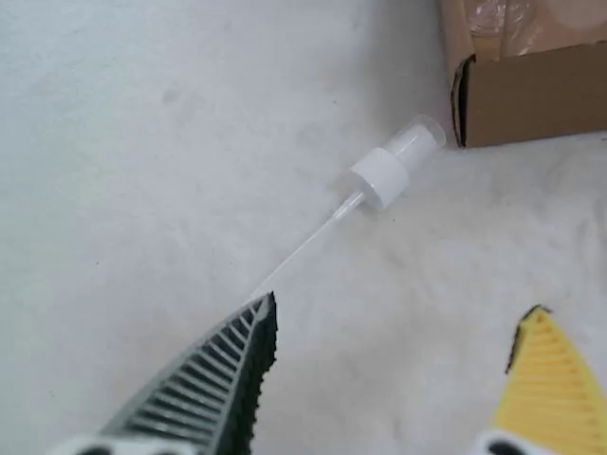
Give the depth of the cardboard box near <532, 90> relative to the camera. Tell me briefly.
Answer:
Somewhere near 16.2 centimetres.
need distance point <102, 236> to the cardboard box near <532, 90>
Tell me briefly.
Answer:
roughly 21.0 centimetres
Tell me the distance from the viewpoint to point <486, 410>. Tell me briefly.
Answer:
14.9 centimetres.
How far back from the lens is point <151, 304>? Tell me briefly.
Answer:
About 20.5 centimetres from the camera.
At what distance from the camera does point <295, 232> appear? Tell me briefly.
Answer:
I'd estimate 19.6 centimetres.
